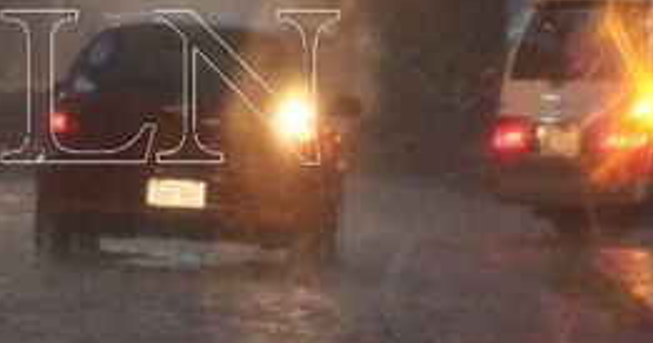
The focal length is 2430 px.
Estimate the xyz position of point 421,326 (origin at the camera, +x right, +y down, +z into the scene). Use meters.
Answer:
(0.56, 0.92, 14.56)

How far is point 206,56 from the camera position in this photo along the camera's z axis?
17.6 m

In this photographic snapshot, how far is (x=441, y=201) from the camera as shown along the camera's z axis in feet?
92.2

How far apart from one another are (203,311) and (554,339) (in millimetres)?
2095

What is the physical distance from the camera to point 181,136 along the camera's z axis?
16707 millimetres

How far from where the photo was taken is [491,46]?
1477 inches

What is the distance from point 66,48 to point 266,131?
2146 inches

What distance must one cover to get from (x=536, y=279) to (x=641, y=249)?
2.32m

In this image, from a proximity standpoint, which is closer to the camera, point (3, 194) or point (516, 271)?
point (516, 271)

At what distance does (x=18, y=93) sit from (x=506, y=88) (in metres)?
17.7

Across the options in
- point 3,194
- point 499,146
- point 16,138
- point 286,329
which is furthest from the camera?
point 16,138

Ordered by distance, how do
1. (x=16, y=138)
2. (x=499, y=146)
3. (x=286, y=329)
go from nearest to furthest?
(x=286, y=329) → (x=499, y=146) → (x=16, y=138)

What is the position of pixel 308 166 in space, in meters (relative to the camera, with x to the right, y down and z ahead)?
(-0.13, -0.04, 17.46)

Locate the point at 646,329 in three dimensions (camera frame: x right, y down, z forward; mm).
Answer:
(1953, 961, 15059)

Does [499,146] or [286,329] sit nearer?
[286,329]

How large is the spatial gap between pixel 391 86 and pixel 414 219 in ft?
49.6

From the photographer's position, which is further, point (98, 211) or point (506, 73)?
point (506, 73)

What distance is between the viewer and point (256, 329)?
1389 centimetres

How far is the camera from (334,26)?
4066cm

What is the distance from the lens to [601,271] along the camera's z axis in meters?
18.3

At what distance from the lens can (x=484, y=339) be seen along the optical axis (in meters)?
14.2

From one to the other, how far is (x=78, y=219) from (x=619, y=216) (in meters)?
6.38

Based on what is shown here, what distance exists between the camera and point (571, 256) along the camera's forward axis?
66.2ft
